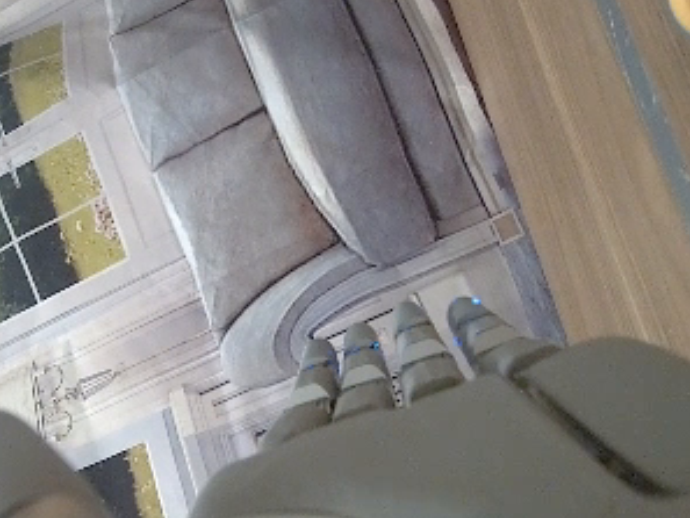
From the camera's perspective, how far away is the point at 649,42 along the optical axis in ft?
0.842

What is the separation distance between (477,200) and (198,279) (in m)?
0.312

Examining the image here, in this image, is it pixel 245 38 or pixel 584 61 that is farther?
pixel 245 38

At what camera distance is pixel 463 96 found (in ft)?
1.876

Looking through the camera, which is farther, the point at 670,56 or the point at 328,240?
the point at 328,240

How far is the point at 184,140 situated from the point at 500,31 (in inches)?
13.28

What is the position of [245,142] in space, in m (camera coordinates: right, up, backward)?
(-0.116, 0.120, -0.576)

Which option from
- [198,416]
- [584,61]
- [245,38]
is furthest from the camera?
[245,38]

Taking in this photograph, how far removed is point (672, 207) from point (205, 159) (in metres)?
0.443

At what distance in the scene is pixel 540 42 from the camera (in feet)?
1.245

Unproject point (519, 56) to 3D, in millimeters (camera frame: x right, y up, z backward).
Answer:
(129, 141, -425)

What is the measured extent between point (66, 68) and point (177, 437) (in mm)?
439

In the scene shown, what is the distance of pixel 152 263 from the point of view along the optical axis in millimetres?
578

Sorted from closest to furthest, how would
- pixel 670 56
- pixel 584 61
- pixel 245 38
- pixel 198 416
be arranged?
pixel 670 56, pixel 584 61, pixel 198 416, pixel 245 38

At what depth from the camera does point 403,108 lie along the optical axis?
574 mm

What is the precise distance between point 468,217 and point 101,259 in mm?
417

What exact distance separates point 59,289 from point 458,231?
1.528 feet

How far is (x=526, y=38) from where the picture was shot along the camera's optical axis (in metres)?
0.400

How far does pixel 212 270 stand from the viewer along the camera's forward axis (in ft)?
1.882

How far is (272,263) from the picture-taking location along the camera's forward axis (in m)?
0.566

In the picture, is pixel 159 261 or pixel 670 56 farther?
pixel 159 261

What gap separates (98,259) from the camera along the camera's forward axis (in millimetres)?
582

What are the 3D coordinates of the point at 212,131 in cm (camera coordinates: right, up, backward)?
(-15.4, 13.4, -57.8)
